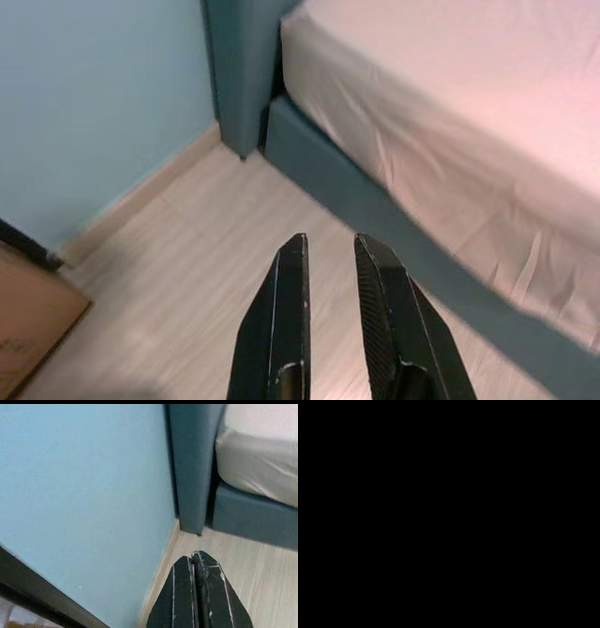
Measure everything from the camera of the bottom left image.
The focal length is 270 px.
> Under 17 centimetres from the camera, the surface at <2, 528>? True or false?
false
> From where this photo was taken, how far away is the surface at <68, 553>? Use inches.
14.9 inches
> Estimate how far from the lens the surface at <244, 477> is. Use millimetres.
713 millimetres
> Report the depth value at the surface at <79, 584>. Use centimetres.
42.5 centimetres
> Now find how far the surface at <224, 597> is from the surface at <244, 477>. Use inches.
27.3 inches
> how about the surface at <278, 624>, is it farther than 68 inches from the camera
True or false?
false
